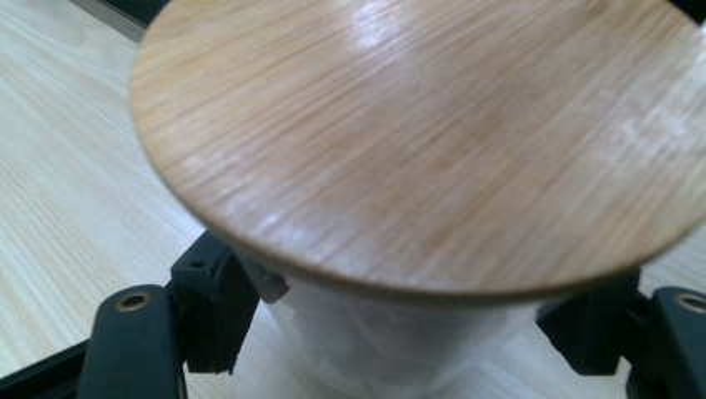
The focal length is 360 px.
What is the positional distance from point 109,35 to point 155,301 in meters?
0.264

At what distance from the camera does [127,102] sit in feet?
0.677

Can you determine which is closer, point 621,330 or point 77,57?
point 621,330

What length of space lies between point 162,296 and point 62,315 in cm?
10.5

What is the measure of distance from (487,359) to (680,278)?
9.3 cm

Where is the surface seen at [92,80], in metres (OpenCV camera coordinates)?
(-0.158, -0.072, 0.218)

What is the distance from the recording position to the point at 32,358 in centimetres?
12.5

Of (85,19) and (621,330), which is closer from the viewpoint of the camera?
(621,330)

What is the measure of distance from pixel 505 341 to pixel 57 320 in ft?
0.536

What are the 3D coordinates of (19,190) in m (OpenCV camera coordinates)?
(-0.155, -0.004, 0.167)

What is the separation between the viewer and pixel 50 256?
5.80 inches

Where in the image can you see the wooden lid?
[417, 132]

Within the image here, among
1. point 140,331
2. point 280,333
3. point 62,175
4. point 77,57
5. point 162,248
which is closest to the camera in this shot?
point 140,331

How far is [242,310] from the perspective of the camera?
0.078 m

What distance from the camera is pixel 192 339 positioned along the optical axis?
6.8cm

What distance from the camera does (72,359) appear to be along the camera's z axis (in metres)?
0.059

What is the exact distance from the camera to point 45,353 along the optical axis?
0.126 m

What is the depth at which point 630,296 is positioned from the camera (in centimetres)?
6.6
